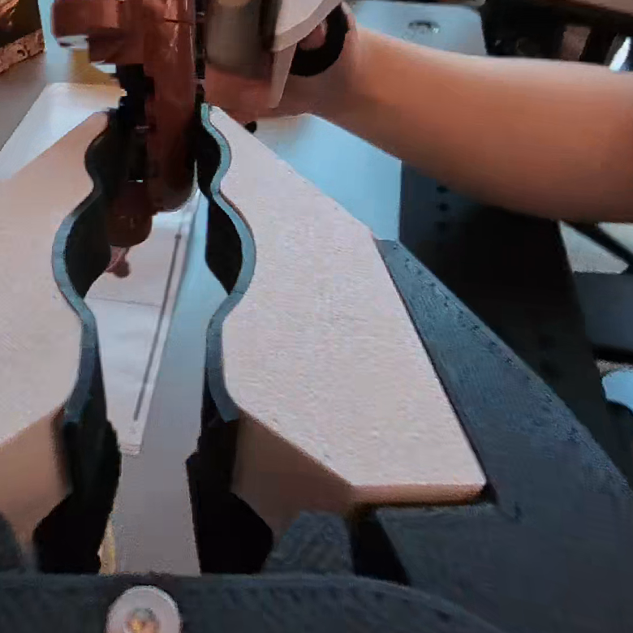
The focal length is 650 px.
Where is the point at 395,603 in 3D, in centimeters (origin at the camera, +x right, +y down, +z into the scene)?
(0.5, 2.1, 6.0)

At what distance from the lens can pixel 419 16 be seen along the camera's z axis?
0.779 metres

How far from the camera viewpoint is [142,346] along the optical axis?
37.9 centimetres

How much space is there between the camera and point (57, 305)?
0.264 ft

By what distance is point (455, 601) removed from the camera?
0.216 ft

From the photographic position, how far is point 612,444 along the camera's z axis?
36.3cm

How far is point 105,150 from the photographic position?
0.362 feet

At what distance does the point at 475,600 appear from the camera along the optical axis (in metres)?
0.066

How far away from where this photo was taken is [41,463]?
0.070 metres

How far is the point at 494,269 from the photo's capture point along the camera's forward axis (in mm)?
437
